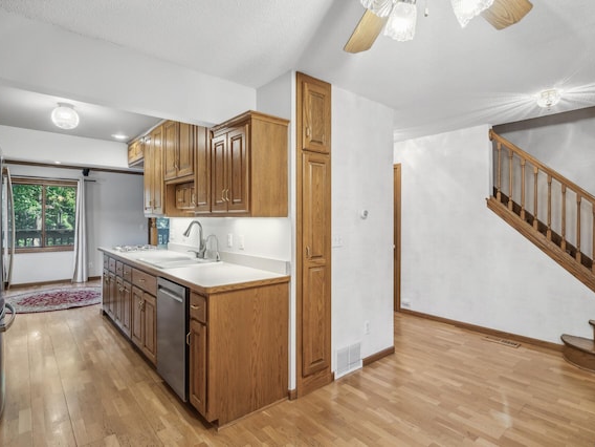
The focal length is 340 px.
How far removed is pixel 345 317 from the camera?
296 cm

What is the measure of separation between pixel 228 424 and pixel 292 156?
1.91 metres

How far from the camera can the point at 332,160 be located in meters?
2.85

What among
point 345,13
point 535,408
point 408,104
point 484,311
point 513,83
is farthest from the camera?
point 484,311

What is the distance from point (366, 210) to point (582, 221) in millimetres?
2830

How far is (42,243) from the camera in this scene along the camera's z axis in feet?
22.7

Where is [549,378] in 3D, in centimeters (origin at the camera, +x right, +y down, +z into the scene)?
(215, 132, 279)

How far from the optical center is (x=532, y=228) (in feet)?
11.8

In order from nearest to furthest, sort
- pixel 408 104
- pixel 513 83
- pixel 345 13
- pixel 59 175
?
pixel 345 13 → pixel 513 83 → pixel 408 104 → pixel 59 175

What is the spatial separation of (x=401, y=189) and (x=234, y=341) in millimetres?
3334

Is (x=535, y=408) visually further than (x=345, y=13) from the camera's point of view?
Yes

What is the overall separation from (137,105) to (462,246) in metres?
3.76

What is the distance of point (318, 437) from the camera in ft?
6.86

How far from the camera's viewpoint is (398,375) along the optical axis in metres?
2.90

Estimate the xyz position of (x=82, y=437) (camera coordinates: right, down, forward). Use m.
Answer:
(-1.33, 1.32, 2.15)

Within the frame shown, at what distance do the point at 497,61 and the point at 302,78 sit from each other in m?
1.43

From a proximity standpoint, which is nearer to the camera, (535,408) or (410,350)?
(535,408)

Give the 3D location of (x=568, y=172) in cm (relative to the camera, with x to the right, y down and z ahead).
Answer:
(328, -62, 395)

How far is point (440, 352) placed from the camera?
3.37 m

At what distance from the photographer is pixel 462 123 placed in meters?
3.87

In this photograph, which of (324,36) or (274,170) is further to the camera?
(274,170)

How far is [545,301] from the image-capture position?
348 centimetres

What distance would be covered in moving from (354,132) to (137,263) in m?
2.35
